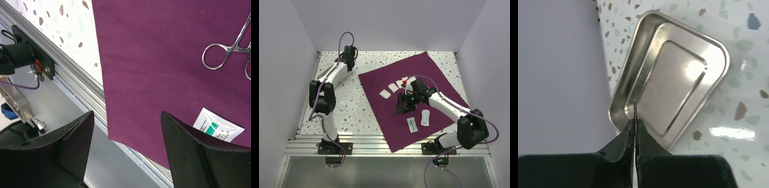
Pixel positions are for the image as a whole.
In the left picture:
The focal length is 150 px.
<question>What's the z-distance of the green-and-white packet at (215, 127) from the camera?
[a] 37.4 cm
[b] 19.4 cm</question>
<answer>[b]</answer>
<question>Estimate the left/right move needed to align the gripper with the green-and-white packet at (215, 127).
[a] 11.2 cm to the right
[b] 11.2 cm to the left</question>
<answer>[a]</answer>
